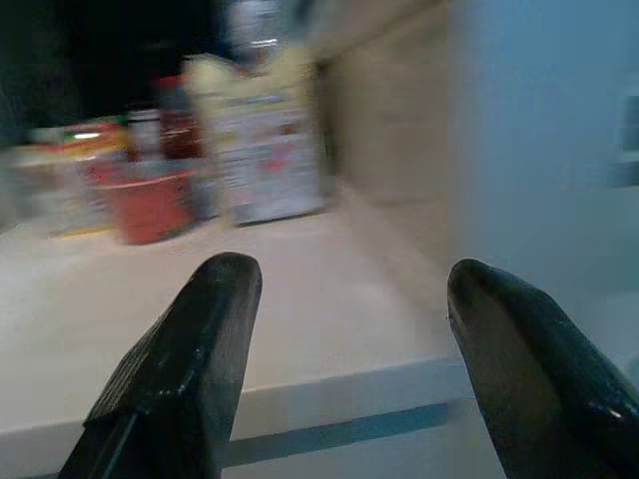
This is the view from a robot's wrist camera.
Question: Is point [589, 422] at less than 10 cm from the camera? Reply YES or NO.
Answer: YES.

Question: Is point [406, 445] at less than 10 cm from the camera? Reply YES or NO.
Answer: NO.

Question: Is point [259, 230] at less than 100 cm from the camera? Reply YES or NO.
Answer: YES.

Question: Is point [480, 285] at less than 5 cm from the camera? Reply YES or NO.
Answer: NO.

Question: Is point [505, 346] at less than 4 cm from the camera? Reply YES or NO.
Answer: NO.

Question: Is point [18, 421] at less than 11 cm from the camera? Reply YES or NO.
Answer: NO.

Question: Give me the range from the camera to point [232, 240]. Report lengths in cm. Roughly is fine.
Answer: 49 cm.

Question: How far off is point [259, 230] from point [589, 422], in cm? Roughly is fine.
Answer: 48 cm.

